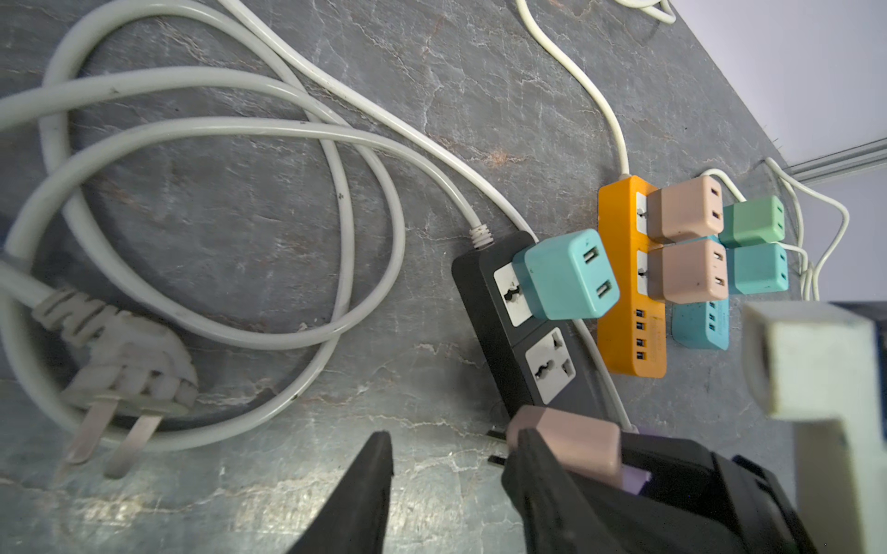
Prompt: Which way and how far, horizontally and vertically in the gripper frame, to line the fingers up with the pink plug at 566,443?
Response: Right by 53 mm and down by 37 mm.

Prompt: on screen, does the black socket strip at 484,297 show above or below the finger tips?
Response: Above.

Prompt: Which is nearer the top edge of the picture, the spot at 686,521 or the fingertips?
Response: The fingertips.

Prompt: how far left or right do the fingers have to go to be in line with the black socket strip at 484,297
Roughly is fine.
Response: Right by 23 mm.

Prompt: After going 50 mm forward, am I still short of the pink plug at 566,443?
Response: No.

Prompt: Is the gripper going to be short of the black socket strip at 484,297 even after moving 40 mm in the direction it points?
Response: Yes.

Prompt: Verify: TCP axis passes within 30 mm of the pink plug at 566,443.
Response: No.

